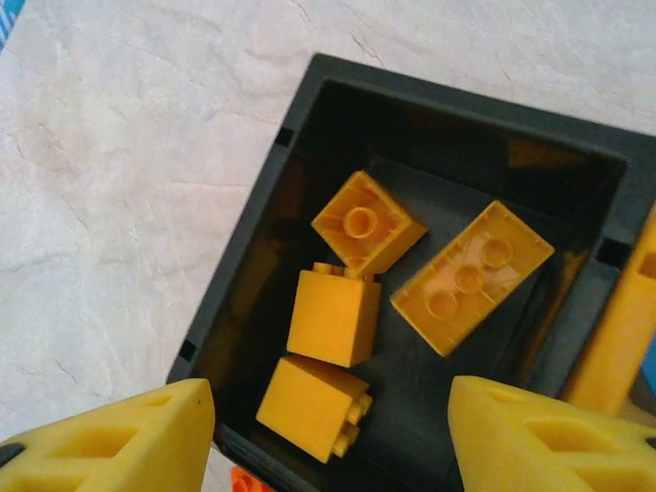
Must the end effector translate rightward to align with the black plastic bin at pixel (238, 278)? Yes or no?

No

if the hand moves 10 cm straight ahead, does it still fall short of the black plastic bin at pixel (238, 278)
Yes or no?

No

